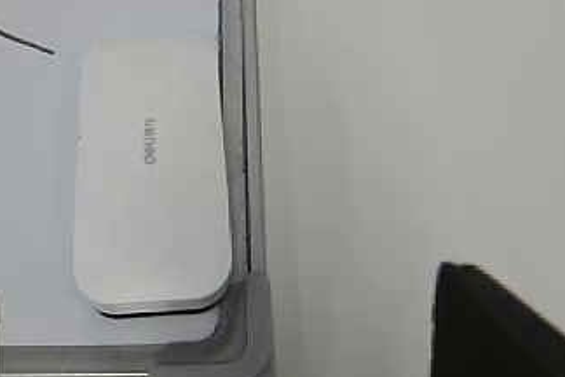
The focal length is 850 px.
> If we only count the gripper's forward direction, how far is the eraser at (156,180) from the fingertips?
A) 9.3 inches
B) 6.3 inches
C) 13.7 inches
A)
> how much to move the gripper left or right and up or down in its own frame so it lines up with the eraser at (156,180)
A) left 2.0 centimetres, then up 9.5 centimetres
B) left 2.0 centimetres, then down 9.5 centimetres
B)
